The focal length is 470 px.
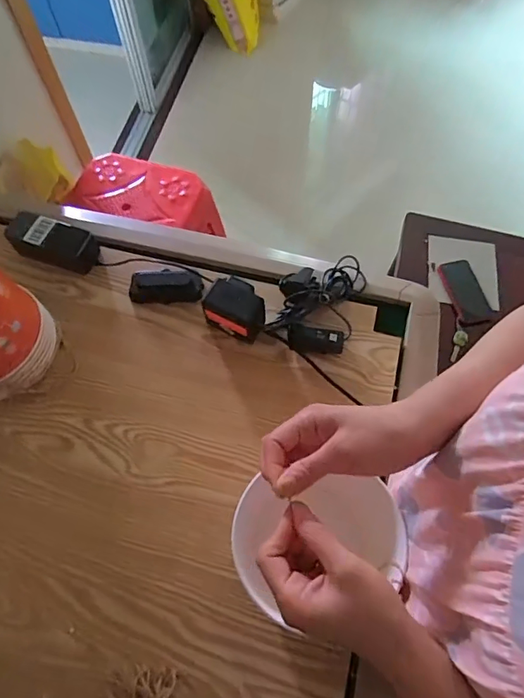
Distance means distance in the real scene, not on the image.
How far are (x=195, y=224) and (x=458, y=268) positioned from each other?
2.086ft

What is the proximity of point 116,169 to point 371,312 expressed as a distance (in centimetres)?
73.1

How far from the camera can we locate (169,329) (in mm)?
697

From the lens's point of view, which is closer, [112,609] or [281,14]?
[112,609]

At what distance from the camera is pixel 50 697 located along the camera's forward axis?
493 mm

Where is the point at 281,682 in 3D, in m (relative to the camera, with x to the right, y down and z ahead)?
(0.021, 0.363, 0.509)

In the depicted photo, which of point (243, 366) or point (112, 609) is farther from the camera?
point (243, 366)

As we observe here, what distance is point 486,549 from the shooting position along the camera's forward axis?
31.1 cm

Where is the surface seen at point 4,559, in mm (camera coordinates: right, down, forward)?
(-307, 251, 558)

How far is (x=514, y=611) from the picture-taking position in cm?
26.6

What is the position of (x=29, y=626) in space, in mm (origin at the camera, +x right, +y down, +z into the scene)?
(-263, 314, 529)

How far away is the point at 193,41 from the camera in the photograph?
2.227 meters

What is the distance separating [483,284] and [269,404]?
73.0cm

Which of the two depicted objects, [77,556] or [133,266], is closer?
[77,556]

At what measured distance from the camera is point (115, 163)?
3.579 feet

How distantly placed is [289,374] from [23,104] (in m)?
1.060

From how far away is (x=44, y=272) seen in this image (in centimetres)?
73.8

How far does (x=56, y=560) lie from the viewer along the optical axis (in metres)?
0.559

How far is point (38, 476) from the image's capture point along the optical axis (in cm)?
59.9

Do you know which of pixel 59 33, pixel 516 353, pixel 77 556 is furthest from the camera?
pixel 59 33

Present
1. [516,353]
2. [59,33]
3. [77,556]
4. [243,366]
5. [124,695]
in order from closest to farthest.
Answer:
[516,353], [124,695], [77,556], [243,366], [59,33]

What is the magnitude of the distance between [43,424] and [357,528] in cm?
43.4

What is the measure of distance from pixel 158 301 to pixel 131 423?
0.190 m
